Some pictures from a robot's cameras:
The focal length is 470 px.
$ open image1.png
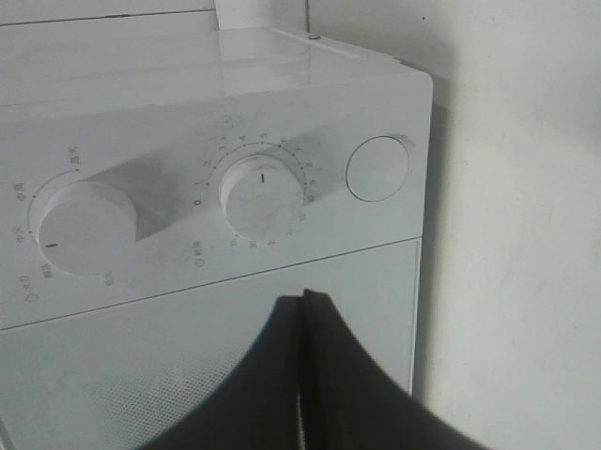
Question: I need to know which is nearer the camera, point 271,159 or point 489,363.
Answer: Point 271,159.

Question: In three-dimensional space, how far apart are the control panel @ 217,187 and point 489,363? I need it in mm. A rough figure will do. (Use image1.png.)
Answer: 172 millimeters.

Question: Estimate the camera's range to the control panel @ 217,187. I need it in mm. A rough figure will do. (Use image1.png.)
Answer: 218 millimeters.

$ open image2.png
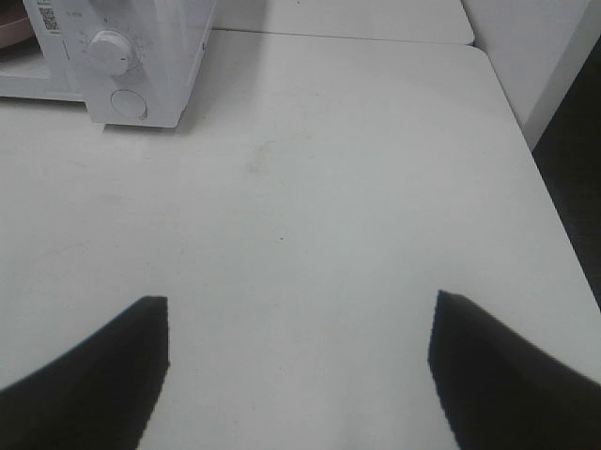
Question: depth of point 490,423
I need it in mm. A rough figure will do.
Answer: 91 millimeters.

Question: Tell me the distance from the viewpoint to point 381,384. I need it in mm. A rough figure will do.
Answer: 355 millimeters.

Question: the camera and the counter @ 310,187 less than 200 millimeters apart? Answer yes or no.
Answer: No.

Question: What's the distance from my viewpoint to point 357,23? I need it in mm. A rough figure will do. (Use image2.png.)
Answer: 718 millimeters.

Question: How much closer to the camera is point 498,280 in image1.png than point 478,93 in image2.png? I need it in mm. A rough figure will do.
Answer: 379 millimeters.

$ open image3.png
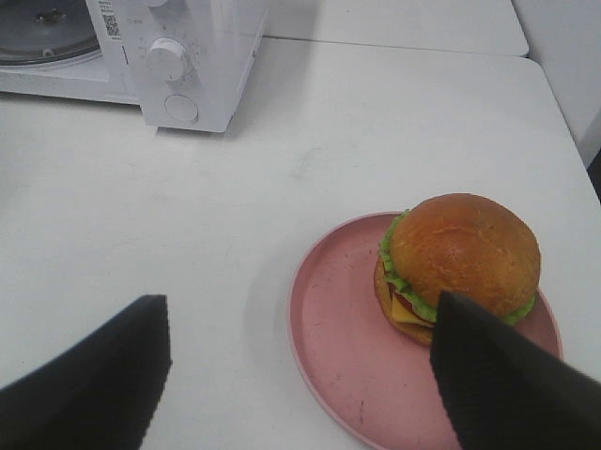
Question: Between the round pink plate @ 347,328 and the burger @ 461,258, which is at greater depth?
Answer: The round pink plate.

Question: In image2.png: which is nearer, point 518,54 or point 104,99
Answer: Point 104,99.

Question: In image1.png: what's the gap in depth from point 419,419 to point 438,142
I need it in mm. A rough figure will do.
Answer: 201 millimeters.

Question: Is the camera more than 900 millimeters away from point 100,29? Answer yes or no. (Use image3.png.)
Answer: No.

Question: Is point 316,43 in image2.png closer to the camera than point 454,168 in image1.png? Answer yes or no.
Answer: No.

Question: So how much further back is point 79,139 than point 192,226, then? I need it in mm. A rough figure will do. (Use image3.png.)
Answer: 82 millimeters.

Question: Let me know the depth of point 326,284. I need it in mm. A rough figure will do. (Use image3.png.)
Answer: 409 millimeters.

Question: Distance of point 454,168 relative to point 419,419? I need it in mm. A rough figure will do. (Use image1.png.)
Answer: 207 millimeters.

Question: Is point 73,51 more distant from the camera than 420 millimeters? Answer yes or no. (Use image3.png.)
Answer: Yes.

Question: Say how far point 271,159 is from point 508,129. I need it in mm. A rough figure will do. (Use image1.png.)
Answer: 106 millimeters.

